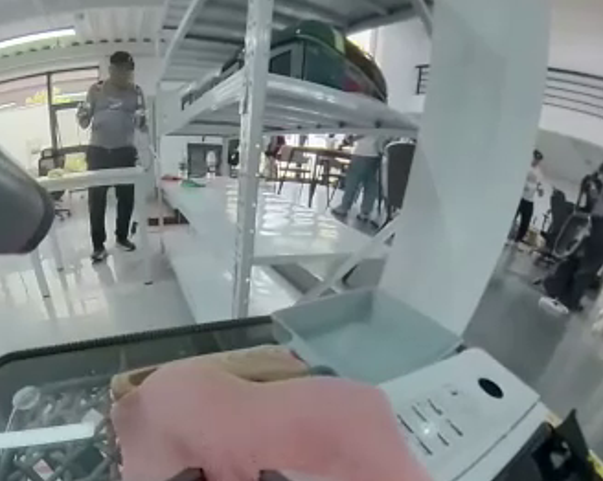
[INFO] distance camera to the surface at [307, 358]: 0.240 m.
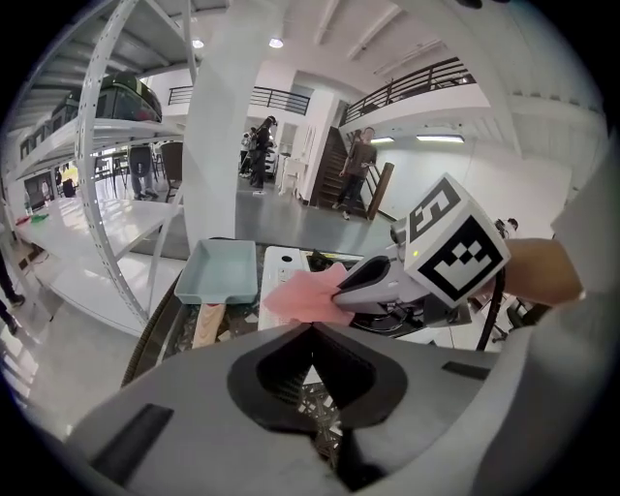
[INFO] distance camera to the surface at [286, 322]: 0.176 m.
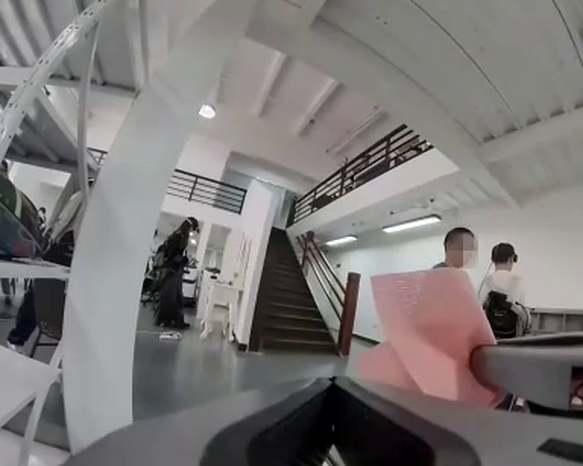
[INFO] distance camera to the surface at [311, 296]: 4.142 m.
